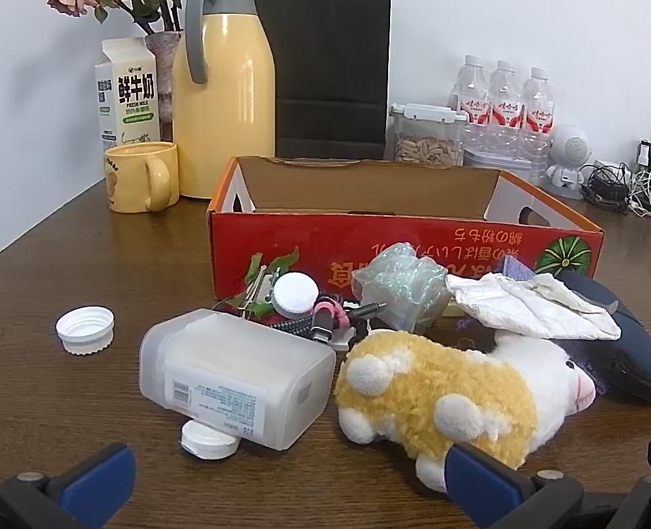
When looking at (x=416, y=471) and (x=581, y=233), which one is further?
(x=581, y=233)

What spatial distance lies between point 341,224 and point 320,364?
13.7cm

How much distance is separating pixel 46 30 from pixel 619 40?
3.645ft

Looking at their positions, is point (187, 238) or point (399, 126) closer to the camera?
point (187, 238)

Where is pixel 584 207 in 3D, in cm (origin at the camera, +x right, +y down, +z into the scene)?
(45.8, -11.2, 77.4)

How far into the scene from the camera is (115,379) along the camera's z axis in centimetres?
27.3

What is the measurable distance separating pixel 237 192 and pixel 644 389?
39.8cm

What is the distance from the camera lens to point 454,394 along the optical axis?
7.44 inches

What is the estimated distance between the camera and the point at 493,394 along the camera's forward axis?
19.2cm

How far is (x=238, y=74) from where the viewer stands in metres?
0.58

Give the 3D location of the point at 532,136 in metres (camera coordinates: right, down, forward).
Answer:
(0.372, -0.237, 0.802)

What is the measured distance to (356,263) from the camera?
364 mm

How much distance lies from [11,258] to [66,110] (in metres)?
0.50

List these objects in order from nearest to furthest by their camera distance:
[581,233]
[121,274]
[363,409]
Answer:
[363,409], [581,233], [121,274]

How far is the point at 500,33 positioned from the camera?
2.571 feet

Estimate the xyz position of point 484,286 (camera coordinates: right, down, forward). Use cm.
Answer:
(9.9, 1.2, 29.1)

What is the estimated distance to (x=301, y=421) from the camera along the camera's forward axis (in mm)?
226

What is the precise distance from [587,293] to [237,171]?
371 millimetres

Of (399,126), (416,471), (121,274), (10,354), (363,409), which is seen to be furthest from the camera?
(399,126)

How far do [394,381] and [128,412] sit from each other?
14.8 centimetres

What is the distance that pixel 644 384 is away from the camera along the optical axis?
0.839ft

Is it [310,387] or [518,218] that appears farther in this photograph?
[518,218]

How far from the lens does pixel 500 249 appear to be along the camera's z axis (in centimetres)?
37.0
